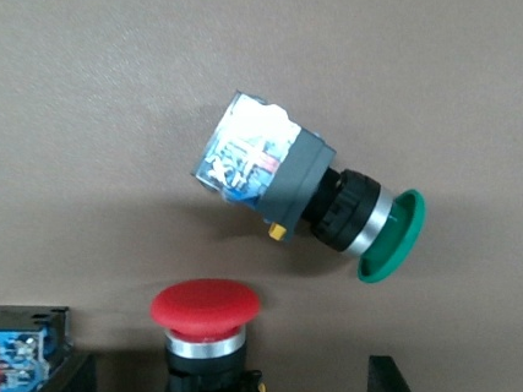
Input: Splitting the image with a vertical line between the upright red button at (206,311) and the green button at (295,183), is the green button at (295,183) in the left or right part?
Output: right
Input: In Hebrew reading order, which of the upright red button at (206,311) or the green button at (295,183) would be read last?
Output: the upright red button
